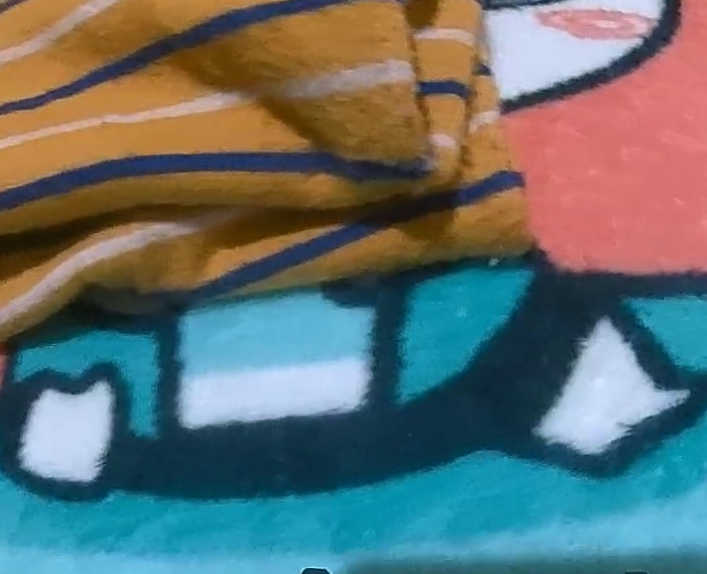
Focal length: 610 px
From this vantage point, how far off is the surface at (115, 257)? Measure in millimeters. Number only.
156

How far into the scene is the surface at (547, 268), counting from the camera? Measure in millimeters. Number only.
152

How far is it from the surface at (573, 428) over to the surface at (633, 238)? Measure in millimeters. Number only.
56

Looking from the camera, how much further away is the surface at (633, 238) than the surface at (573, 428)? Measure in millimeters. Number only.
21

